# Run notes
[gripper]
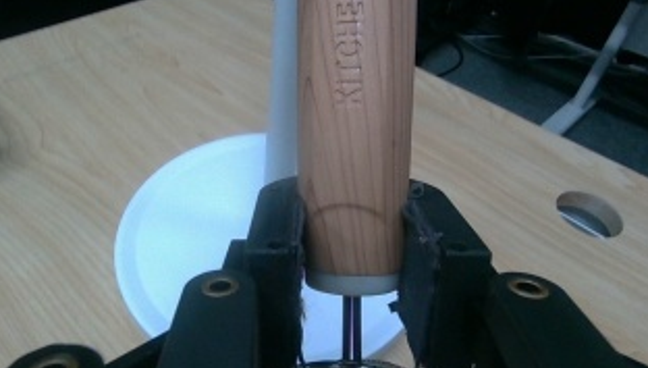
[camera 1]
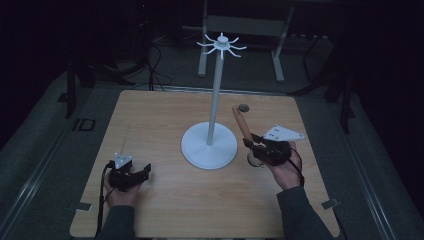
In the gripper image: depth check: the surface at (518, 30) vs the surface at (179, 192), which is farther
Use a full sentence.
Checking the surface at (518, 30) against the surface at (179, 192), the farther from the camera turns out to be the surface at (518, 30).

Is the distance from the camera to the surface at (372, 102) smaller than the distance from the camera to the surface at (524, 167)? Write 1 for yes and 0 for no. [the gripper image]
1

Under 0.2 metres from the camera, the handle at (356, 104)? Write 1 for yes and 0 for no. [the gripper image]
1

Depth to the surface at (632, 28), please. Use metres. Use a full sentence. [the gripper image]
The surface at (632, 28) lies at roughly 1.370 metres from the camera.

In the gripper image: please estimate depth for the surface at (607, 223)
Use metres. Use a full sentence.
The distance between the lens and the surface at (607, 223) is 0.374 metres.

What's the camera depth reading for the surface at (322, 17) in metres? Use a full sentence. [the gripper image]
The camera sees the surface at (322, 17) at a depth of 0.090 metres.

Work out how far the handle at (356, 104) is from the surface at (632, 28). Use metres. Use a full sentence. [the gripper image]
From the handle at (356, 104) to the surface at (632, 28) it is 1.622 metres.

